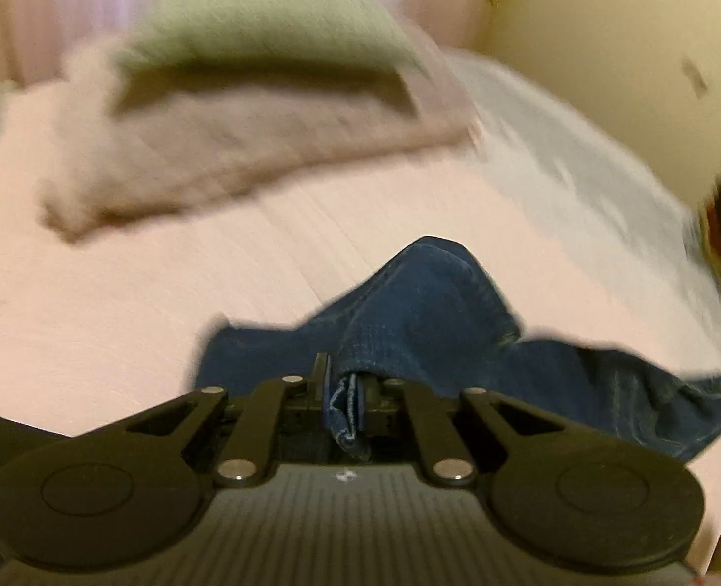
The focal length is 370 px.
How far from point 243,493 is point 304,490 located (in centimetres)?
1.1

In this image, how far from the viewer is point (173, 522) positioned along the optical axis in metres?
0.04

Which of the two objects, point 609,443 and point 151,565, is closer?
point 151,565

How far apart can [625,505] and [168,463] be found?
85 millimetres

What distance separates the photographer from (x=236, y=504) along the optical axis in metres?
0.05

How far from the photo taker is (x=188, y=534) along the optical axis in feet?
0.14

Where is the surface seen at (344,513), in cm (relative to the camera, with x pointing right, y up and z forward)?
(-0.2, -3.6, 5.3)

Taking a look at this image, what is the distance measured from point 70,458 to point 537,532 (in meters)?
0.09

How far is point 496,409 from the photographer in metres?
0.09

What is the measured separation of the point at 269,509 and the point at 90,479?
0.04 m

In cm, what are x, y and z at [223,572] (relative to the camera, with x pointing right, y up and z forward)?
(-1.9, -3.9, 3.8)

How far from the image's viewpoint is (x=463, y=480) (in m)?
0.06

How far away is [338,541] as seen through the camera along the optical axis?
47 mm

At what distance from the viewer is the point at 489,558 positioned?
0.135ft

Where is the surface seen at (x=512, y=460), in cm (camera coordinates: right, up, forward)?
(3.0, -3.3, 6.3)

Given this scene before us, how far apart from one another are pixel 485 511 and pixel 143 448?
67 mm

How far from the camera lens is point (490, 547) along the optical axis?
43 millimetres

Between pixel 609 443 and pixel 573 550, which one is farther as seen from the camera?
pixel 609 443

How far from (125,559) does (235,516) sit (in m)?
0.02

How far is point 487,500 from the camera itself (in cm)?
5.5
